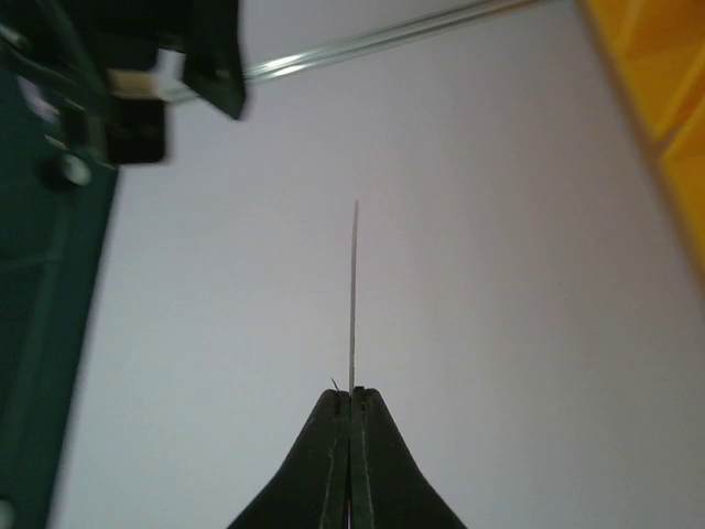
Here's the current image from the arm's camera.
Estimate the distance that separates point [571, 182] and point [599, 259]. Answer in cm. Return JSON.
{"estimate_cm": 13.0}
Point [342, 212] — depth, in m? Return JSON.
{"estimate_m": 0.752}
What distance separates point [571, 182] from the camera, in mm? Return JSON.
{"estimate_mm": 651}
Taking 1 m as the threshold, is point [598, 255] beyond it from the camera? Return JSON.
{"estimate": false}
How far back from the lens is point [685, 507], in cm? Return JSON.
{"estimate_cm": 47.3}
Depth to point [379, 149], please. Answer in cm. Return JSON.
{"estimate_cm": 78.0}
